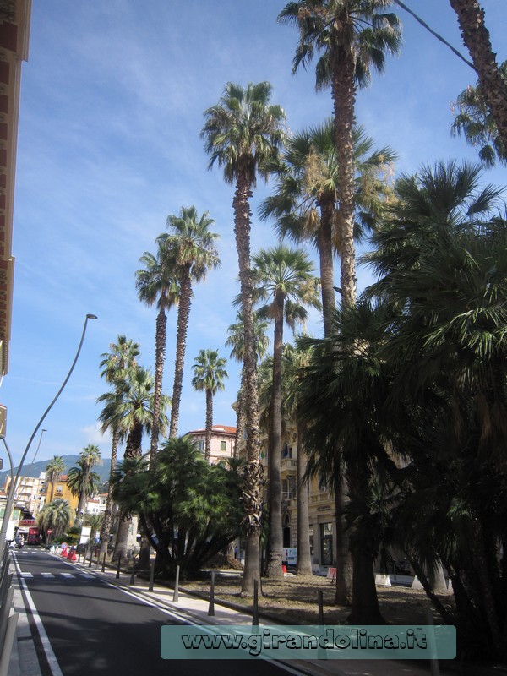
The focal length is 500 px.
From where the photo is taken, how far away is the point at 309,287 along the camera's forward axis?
81.1 feet

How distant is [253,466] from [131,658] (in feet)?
32.5

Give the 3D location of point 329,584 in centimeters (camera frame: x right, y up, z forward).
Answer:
(333, -1074, 2195)

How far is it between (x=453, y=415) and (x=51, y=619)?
396 inches

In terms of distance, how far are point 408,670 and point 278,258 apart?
19.6 metres

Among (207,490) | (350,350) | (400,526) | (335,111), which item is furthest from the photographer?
(207,490)

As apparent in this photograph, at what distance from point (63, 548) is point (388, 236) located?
1970 inches

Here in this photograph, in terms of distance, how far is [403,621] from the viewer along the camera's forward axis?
11.4 meters

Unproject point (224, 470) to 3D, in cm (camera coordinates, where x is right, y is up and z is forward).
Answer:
(-135, -611, 2328)

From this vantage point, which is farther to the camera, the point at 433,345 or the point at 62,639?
the point at 62,639

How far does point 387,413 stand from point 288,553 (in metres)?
31.9

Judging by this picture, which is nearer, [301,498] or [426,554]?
[426,554]

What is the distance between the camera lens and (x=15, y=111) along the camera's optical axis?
29.2 ft

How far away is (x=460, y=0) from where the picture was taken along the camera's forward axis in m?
9.31

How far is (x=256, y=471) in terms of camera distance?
17.7 metres

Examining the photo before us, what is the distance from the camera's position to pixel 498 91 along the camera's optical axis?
852cm

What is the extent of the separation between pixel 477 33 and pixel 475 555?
8918 mm

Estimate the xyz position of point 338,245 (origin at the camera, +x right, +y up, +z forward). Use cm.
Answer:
(294, 320, 1742)

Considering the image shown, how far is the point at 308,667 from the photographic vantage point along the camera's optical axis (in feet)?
26.3

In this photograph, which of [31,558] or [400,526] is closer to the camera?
[400,526]

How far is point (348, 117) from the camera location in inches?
620

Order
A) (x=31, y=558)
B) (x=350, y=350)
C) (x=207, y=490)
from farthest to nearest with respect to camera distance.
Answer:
(x=31, y=558) → (x=207, y=490) → (x=350, y=350)

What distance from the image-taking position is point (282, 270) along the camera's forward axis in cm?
2512
